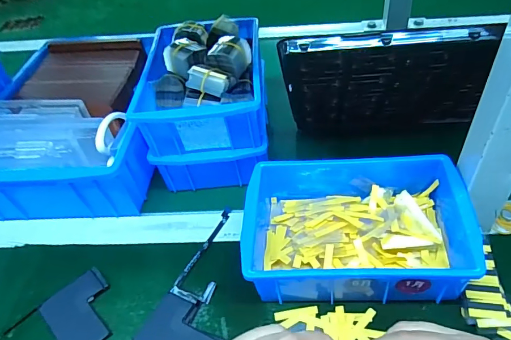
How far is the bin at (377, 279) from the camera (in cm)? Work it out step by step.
Opposite edges: (241, 231), (481, 231)
Real size ≈ 23.9 cm
Size in the image = 481 - 241 = 240 px
Focal length ≈ 390 px
Distance = focal length * real size / size in the image = 390 * 23.9 / 240 = 38.8 cm
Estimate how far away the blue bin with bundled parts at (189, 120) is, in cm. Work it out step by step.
Opposite edges: (127, 110), (266, 110)
Real size ≈ 16.4 cm
Size in the image = 266 - 127 = 139 px
Distance = focal length * real size / size in the image = 390 * 16.4 / 139 = 46.0 cm
